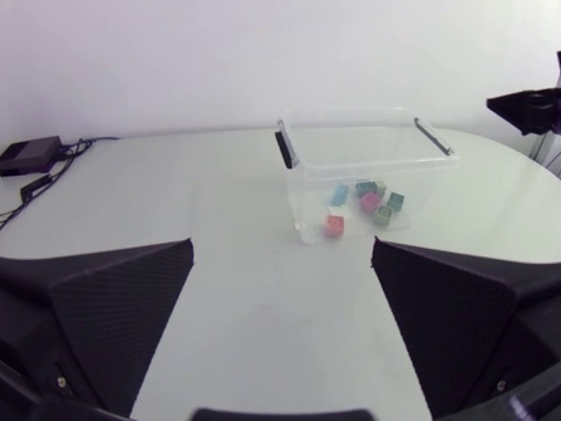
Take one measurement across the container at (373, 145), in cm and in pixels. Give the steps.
Real span ≈ 23.0 cm
Opposite edges: (363, 109), (381, 230)
Span in the image = sqrt((381 - 363)^2 + (230 - 109)^2) = 122 px
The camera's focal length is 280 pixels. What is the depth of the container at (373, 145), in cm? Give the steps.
Distance = focal length * real span / span in the image = 280 * 23.0 / 122 = 52.8 cm
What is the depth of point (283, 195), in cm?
58.0
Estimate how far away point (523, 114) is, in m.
0.227
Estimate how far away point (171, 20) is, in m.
0.594
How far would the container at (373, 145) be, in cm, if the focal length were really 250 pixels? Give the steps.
Distance = focal length * real span / span in the image = 250 * 23.0 / 122 = 47.1 cm
